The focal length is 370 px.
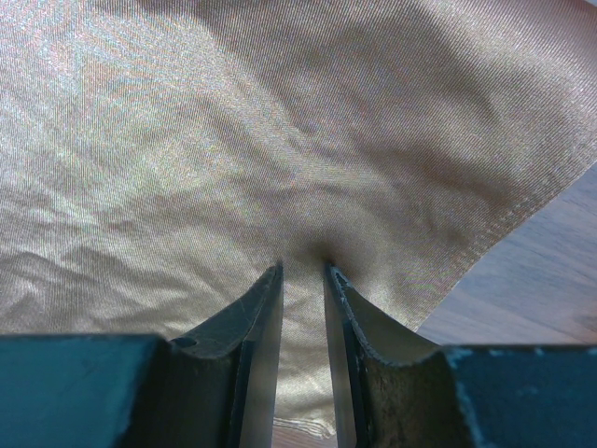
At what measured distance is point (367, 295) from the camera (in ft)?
0.514

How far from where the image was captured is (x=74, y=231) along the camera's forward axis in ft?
0.504

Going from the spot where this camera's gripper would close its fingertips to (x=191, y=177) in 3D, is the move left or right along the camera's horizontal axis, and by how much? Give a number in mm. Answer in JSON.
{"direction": "left", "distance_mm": 40}

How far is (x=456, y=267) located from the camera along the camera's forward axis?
14.4cm

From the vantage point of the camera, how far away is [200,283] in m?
0.164

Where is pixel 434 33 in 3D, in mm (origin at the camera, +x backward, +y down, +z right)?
(-98, -53, 35)

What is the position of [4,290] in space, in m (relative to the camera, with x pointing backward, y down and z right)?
(-0.180, 0.030, -0.150)

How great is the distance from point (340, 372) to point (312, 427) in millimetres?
155

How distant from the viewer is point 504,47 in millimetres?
98

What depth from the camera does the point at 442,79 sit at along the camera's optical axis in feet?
0.346

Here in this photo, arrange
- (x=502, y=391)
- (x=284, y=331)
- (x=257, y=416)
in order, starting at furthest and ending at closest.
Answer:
1. (x=284, y=331)
2. (x=257, y=416)
3. (x=502, y=391)

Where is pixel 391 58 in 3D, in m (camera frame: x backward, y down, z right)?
(-0.103, -0.048, 0.024)

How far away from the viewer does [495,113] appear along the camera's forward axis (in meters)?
0.109

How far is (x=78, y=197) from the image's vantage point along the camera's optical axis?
143 mm

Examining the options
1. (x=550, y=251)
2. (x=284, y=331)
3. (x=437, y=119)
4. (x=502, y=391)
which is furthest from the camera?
(x=284, y=331)

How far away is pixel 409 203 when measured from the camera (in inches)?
5.11

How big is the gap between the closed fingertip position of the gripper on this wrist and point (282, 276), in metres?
0.008

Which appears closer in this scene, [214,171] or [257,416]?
[257,416]

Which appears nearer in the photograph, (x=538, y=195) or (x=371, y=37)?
(x=371, y=37)

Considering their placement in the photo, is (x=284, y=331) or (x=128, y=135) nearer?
(x=128, y=135)

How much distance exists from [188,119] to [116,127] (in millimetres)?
27

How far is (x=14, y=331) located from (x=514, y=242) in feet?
0.826

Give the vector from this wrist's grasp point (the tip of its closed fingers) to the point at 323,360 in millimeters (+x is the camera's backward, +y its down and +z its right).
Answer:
(-38, 49, 10)

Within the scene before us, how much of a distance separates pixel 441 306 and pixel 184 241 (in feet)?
0.368

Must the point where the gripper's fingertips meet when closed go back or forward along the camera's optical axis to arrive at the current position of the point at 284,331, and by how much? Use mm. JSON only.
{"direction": "forward", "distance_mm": 28}

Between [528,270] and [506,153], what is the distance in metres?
0.053

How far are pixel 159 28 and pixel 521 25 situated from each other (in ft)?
0.326
